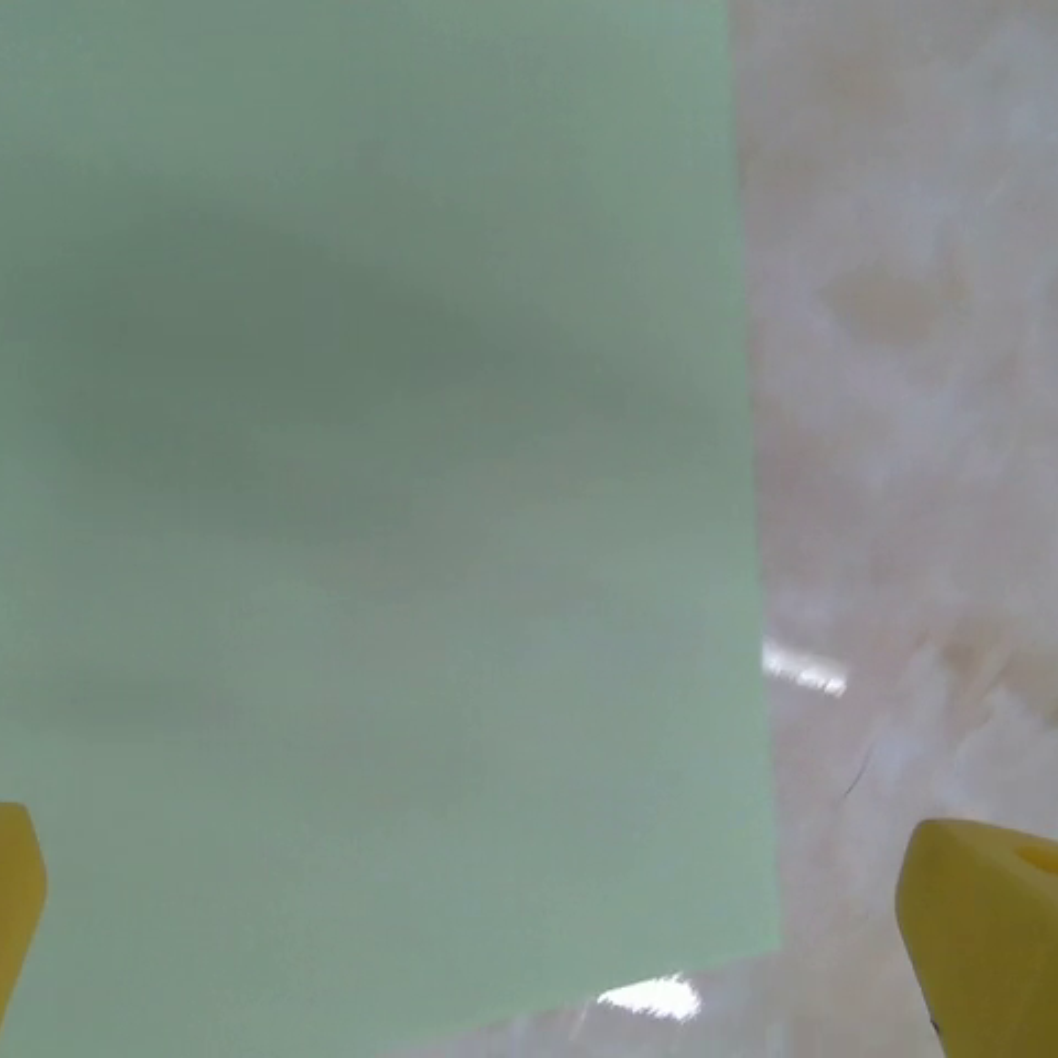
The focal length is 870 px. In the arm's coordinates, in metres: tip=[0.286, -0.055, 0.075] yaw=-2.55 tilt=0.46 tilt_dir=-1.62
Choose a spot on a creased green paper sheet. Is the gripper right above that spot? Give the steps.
Creased green paper sheet: pixel (267, 508)
Going straight down, the gripper lands at: (370, 696)
Error right in the image ≈ -0.017 m
Error up in the image ≈ 0.033 m
Image right, in the arm's axes = (cos(yaw), sin(yaw)) = (cos(-2.55), sin(-2.55)) = (-0.830, -0.558)
Image up, in the arm's axes = (-sin(yaw), cos(yaw)) = (0.558, -0.830)
Move = error right × image right + error up × image up = -0.017 × (-0.830, -0.558) + 0.033 × (0.558, -0.830) = (0.033, -0.018) m
Goal = tip + move = (0.286, -0.055) + (0.033, -0.018) = (0.319, -0.073) m
Distance to move = √(0.033² + (-0.018)²) = 0.038 m
Lined up (within 0.02 m)? 0.038 ≥ 0.02, so no
